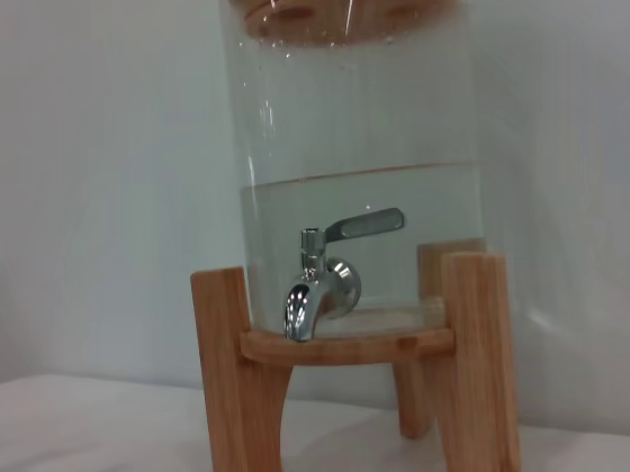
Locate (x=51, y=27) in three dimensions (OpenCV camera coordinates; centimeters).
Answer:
(-30.6, -24.2, 79.9)

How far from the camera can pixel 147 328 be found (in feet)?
2.495

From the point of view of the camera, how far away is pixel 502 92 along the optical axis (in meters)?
0.496

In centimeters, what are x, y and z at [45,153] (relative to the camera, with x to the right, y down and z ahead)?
(-32.7, -10.0, 83.4)

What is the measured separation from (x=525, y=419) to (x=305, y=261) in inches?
10.42

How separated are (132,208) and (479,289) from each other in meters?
0.495

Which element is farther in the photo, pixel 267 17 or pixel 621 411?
pixel 621 411

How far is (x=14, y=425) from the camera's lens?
2.164 feet

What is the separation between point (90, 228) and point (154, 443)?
0.328m

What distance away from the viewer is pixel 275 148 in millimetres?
395

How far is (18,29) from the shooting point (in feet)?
2.751

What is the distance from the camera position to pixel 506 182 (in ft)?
1.638

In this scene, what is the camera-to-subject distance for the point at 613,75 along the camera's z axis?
456 millimetres

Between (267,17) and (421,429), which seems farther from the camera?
(421,429)

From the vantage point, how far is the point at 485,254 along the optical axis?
35.0cm

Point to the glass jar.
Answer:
[358, 159]

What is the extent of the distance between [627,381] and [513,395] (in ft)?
0.521

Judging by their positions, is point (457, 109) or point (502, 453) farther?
point (457, 109)
